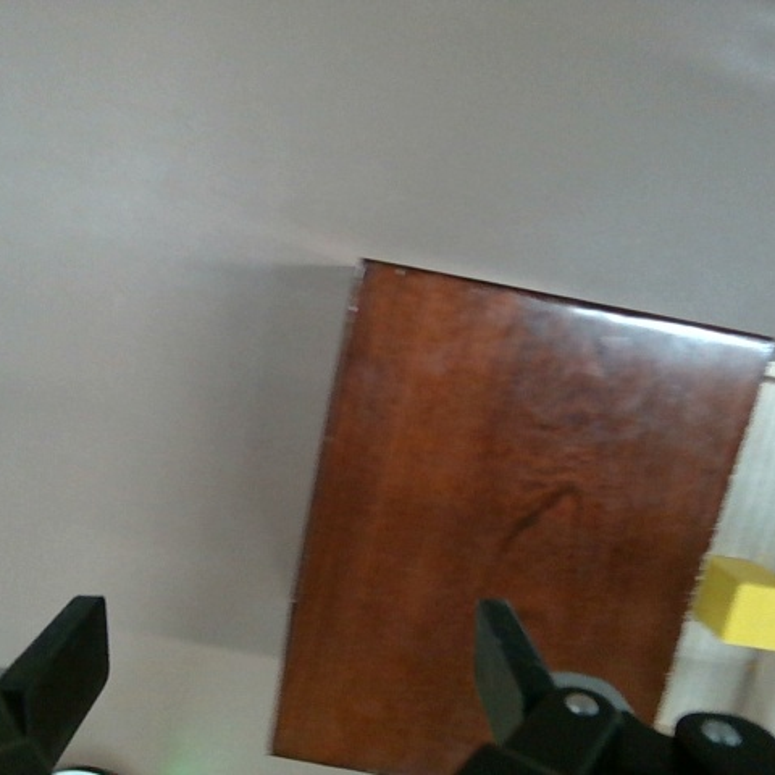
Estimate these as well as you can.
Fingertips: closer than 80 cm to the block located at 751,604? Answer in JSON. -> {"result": true}
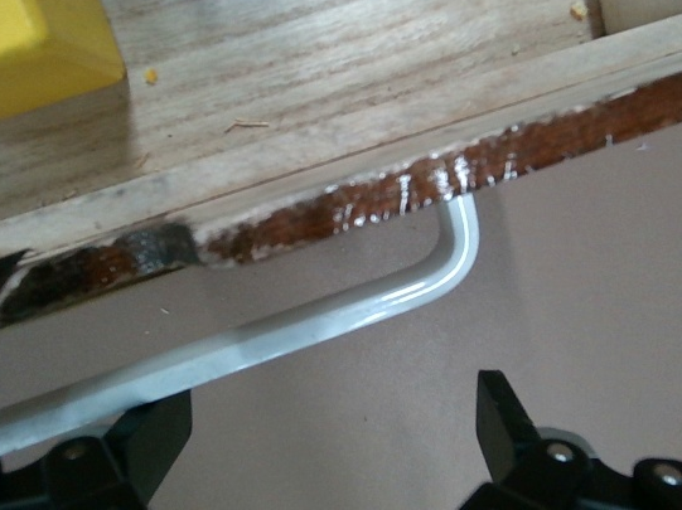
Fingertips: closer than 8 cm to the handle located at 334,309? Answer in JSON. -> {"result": true}
